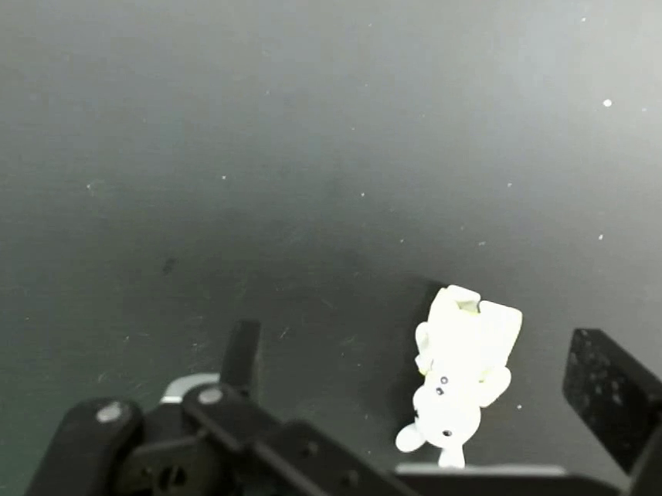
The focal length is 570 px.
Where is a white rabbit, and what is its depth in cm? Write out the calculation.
Location: (462, 347)
Edges: (418, 370), (507, 387)
Span in the image = √((507 − 418)² + (387 − 370)²) = 91 px
Real span ≈ 4.2 cm
Depth = focal length × real span / span in the image = 570 × 4.2 / 91 = 26.3 cm
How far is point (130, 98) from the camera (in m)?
0.256
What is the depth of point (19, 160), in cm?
26.8
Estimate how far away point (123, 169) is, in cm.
26.7
